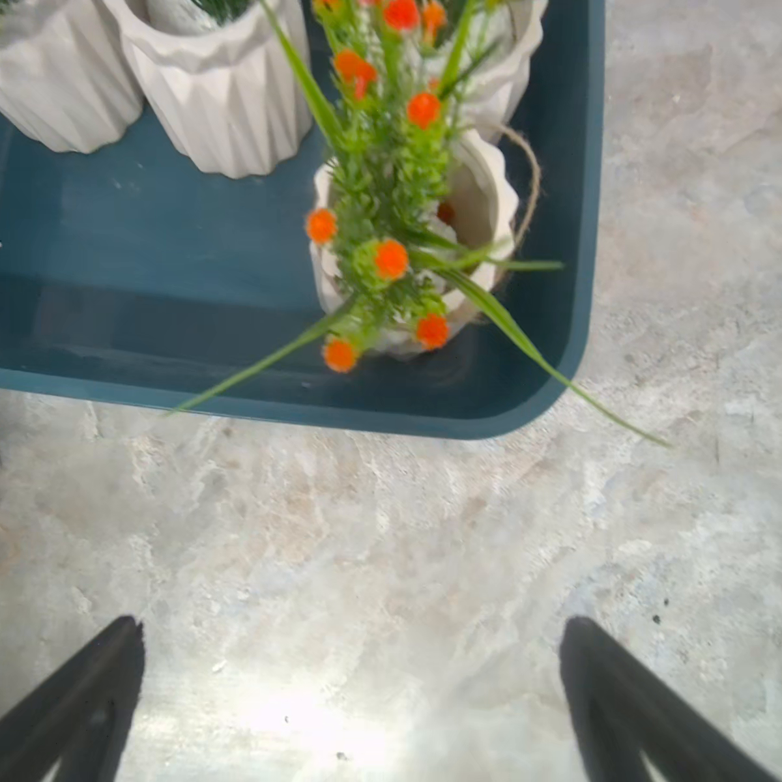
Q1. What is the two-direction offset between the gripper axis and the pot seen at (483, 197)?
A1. right by 5.0 cm and up by 7.4 cm

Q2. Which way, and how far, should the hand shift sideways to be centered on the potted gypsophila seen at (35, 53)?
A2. left by 15.0 cm

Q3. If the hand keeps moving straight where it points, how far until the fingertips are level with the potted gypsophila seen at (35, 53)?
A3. 17.8 cm

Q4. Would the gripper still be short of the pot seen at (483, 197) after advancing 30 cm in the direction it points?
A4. no

